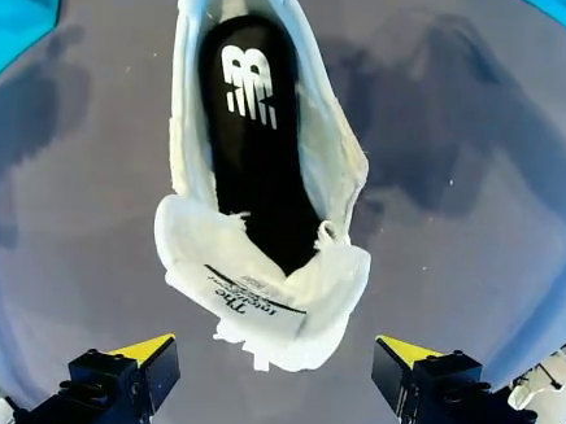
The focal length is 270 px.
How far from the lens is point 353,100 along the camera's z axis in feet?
0.663

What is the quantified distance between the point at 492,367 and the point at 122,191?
0.561 metres

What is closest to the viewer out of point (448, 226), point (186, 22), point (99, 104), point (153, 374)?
point (153, 374)

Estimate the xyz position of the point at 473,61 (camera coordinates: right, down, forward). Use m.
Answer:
(0.187, -0.156, 0.192)

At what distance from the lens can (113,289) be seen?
23.3cm

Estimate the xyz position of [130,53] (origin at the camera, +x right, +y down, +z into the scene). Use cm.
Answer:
(-12.9, -14.2, 18.1)

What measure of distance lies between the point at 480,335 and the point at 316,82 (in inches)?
14.56

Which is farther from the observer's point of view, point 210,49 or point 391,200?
point 391,200

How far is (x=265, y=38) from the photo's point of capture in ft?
0.475

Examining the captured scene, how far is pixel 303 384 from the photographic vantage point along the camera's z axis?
270 mm

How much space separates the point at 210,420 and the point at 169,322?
181 millimetres

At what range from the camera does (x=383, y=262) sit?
0.237 m

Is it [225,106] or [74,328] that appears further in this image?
[74,328]

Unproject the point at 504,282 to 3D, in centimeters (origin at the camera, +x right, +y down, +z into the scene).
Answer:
(28.0, 7.8, 25.2)

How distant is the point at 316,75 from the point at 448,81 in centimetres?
17.0

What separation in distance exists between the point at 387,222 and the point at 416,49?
16.1 centimetres

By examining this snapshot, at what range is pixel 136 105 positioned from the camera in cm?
19.4

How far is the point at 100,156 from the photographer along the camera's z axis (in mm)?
202

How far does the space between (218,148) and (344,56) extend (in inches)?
4.99

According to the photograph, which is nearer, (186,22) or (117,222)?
(186,22)

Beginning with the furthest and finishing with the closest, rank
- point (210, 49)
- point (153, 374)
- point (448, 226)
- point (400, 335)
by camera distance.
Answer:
point (400, 335) → point (448, 226) → point (210, 49) → point (153, 374)

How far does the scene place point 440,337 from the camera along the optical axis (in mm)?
265

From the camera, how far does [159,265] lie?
0.750 ft
